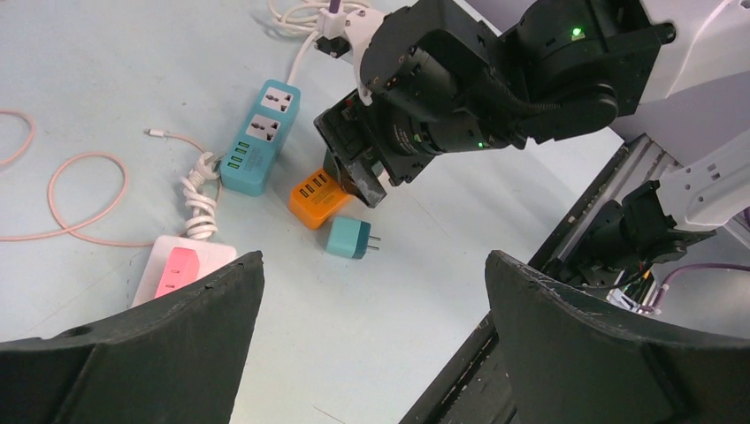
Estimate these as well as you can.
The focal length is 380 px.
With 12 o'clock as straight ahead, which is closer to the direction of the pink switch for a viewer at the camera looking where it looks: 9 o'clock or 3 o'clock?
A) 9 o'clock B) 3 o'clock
A

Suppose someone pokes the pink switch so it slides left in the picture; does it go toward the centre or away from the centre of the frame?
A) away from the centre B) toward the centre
A

